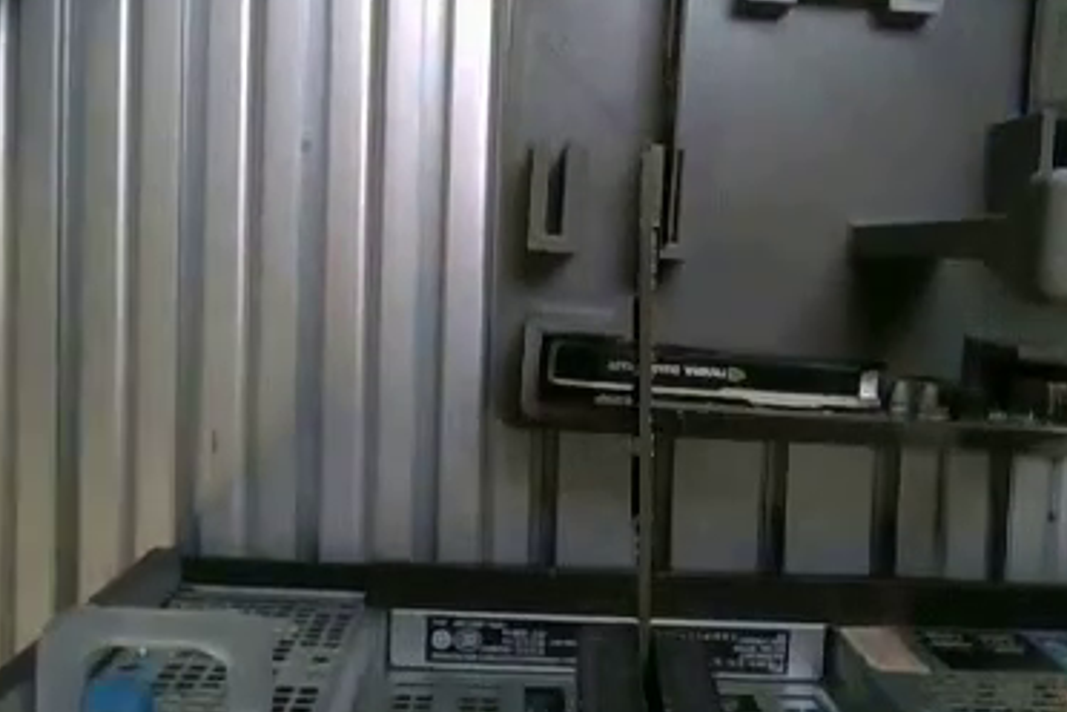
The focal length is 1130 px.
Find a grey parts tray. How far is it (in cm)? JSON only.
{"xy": [824, 110], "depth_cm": 37.3}
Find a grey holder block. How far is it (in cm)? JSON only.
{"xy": [84, 633], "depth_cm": 24.2}
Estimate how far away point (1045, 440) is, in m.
0.390
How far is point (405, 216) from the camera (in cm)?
37.6
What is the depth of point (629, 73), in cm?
37.0
